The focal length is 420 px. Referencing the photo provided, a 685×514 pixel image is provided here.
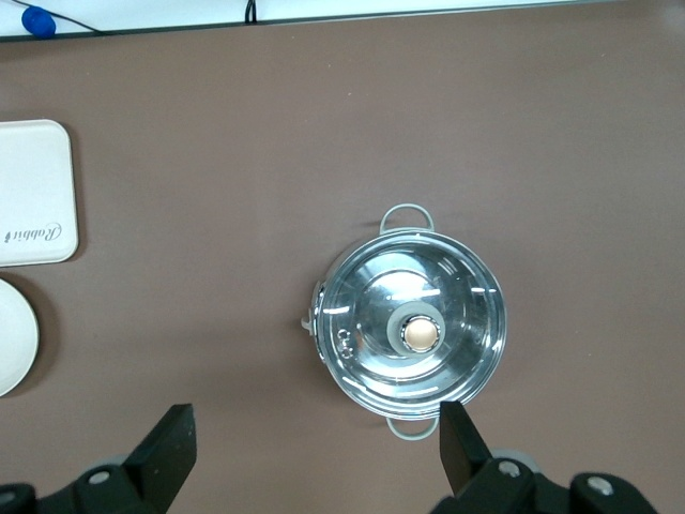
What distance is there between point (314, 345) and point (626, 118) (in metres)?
0.62

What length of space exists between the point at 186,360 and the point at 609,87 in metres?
0.80

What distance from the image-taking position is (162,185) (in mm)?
646

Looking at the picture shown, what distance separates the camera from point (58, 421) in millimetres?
645

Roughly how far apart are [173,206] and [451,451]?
614 mm

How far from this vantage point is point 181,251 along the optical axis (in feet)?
2.12

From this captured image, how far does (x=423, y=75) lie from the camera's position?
654 mm

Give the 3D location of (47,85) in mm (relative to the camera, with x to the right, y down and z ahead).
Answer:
(-465, -271, 641)

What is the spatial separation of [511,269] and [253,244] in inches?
16.17

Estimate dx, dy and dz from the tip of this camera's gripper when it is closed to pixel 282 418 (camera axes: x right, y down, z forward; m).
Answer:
(-0.089, 0.192, 0.489)

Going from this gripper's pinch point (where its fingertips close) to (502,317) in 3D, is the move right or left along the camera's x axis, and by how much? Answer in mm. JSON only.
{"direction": "right", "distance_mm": 223}

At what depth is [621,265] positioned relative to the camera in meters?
0.66

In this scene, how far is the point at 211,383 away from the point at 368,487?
299 mm

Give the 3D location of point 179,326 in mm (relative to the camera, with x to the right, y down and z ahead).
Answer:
(-260, 106, 649)

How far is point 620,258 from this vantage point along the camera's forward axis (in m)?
0.66

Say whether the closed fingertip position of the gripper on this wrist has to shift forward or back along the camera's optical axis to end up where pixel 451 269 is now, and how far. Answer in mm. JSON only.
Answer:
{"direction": "forward", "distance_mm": 413}

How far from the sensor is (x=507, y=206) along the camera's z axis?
658 millimetres

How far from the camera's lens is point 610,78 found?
0.66 meters

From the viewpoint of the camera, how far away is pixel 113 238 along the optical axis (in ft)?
2.12

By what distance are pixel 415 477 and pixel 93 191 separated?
2.233 feet

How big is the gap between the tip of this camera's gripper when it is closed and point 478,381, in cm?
43.9

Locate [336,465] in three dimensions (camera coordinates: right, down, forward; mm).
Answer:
(-14, 328, 654)
